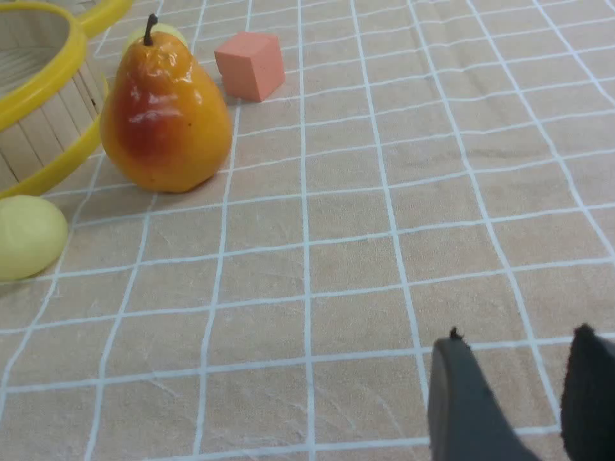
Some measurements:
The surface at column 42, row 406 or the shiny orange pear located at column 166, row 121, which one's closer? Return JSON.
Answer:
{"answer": "surface at column 42, row 406"}
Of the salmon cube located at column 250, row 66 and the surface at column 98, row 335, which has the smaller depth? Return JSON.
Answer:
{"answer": "surface at column 98, row 335"}
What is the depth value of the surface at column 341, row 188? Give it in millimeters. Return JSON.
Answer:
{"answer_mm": 341}
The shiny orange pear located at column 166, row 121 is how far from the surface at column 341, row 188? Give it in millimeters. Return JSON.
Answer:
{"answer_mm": 106}
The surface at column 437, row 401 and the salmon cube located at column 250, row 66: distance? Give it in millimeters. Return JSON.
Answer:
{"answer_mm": 347}
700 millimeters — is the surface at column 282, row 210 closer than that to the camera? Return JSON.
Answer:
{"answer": true}
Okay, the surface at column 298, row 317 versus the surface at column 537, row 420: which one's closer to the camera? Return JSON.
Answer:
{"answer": "surface at column 537, row 420"}
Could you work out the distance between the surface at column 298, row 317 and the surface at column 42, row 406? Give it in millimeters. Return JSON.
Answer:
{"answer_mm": 124}
